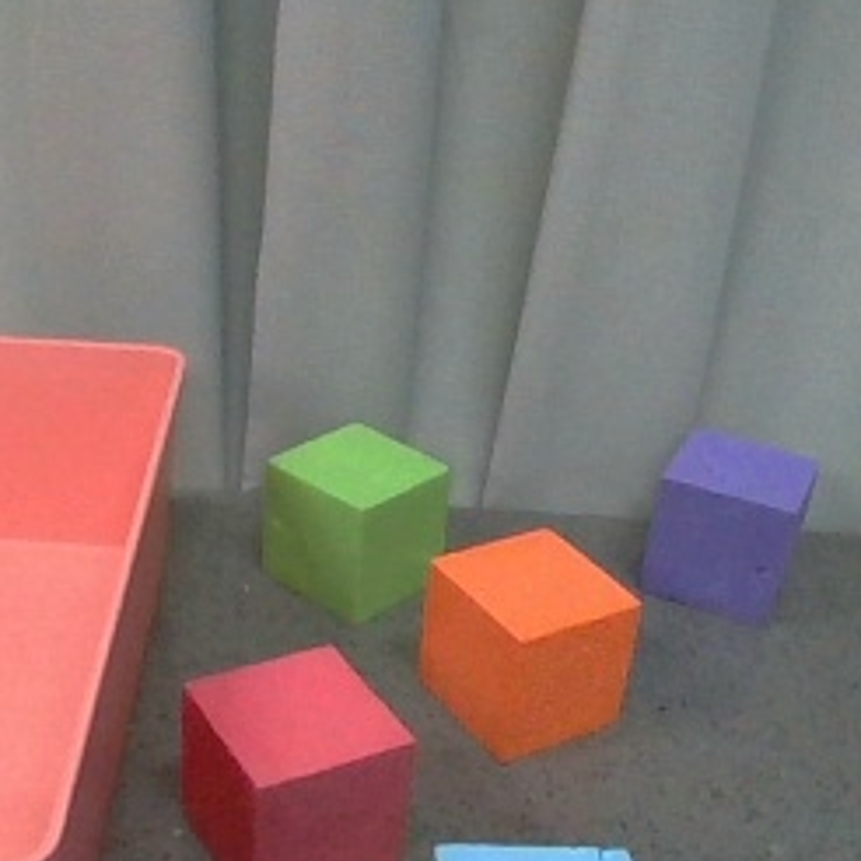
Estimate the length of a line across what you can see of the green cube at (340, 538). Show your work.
True size: about 8.2 cm
Opposite edges: (312, 595), (390, 438)
Size in the image = sqrt((390 - 312)^2 + (595 - 438)^2) = 175 px
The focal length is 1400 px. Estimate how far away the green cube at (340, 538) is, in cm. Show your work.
Depth = focal length * true size / size in the image = 1400 * 8.2 / 175 = 65.6 cm
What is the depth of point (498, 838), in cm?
52.2
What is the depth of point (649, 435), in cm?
70.1
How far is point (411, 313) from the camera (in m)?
0.680
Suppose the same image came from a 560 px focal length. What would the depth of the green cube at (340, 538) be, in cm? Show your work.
Depth = focal length * true size / size in the image = 560 * 8.2 / 175 = 26.2 cm
